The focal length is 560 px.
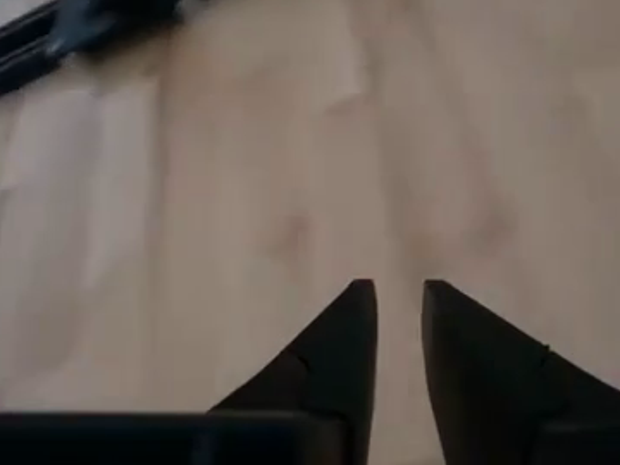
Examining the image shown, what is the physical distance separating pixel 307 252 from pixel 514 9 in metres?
0.169

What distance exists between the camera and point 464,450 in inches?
3.14

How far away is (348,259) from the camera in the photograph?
0.254 metres

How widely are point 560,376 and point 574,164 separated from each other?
186 mm

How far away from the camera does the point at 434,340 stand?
92 millimetres

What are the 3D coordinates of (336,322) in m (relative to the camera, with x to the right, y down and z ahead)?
(0.004, 0.014, 0.085)

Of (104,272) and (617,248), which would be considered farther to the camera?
(104,272)

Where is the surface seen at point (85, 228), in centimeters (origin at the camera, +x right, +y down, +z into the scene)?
(-13.4, -0.3, 34.8)

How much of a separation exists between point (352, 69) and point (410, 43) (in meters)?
0.036

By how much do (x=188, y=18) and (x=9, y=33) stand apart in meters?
0.181

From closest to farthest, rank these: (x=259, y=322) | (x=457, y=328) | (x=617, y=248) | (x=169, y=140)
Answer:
(x=457, y=328), (x=617, y=248), (x=259, y=322), (x=169, y=140)

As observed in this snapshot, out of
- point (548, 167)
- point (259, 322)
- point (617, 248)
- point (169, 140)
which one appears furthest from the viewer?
point (169, 140)

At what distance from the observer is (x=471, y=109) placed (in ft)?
0.865

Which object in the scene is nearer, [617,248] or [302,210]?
[617,248]

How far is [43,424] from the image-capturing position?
0.038 m

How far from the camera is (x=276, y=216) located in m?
0.285

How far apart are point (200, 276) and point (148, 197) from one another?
7.6 centimetres

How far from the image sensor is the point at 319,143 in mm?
297

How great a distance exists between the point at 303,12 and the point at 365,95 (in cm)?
9.9

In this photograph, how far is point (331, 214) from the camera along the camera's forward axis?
27.0cm

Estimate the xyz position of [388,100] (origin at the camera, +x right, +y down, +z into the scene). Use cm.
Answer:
(4.2, -7.0, 29.1)

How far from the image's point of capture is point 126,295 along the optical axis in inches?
11.95

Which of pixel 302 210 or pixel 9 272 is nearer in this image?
pixel 302 210
